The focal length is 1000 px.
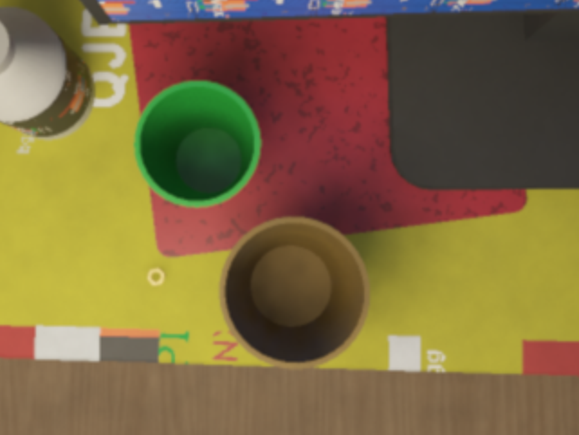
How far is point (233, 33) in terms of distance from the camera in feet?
2.07

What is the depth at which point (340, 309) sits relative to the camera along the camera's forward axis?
58.4 cm

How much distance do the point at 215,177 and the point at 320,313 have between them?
10.5 centimetres

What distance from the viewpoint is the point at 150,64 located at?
63.0 centimetres

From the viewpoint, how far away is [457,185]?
621mm

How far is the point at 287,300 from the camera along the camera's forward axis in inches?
24.52

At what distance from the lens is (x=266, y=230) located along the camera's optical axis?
538 mm

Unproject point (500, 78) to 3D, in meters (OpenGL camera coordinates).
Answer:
(0.128, 0.085, -0.623)

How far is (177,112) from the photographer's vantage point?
0.57 m

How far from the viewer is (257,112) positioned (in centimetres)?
63.0

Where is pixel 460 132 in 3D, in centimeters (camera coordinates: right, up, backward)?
(10.3, 5.2, -62.2)

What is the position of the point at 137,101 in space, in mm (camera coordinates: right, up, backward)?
(-97, 74, -630)

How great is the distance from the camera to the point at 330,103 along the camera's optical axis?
2.070 ft
